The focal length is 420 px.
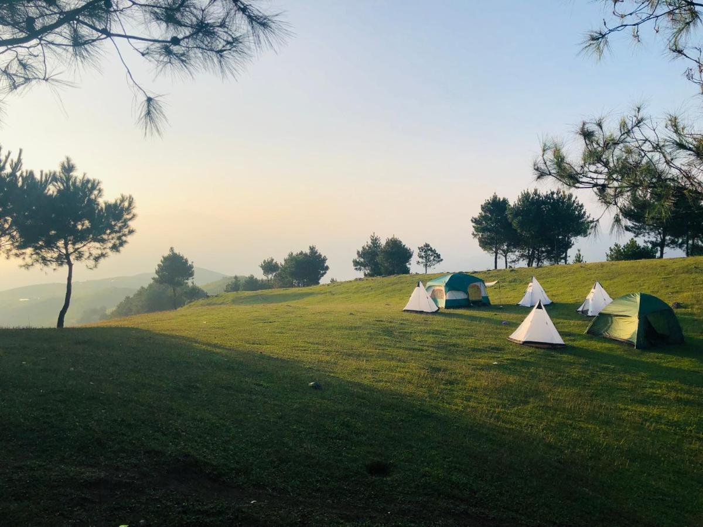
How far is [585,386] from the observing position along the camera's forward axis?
14.5 meters

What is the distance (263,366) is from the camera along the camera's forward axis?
42.3 feet

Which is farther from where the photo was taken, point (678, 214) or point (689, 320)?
point (689, 320)

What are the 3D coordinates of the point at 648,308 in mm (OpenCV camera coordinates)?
(14293, 2154, 20234)

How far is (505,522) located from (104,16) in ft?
30.5

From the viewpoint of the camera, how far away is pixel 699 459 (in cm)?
975

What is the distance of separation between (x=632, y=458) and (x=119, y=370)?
12224 millimetres

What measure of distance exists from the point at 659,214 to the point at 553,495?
5.05 meters

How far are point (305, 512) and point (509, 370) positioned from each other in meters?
12.6

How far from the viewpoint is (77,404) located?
7.43m

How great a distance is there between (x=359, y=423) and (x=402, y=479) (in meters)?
2.16

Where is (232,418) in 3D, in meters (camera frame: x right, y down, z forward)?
(-2.30, 2.99, 8.11)

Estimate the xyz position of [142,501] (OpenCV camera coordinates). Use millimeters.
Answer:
(-2418, 2749, 4859)

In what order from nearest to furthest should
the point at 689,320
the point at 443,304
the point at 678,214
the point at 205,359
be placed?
1. the point at 678,214
2. the point at 205,359
3. the point at 689,320
4. the point at 443,304

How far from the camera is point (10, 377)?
8.50m

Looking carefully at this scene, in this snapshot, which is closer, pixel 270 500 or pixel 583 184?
pixel 270 500

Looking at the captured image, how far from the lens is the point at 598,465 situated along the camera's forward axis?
8.81 metres

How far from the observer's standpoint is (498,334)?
22.4 m

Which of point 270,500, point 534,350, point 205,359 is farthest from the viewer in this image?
point 534,350

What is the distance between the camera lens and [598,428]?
1083cm

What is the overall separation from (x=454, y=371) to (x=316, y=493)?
1003cm

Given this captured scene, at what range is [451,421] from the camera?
9.88 metres

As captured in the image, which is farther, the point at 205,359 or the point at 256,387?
the point at 205,359
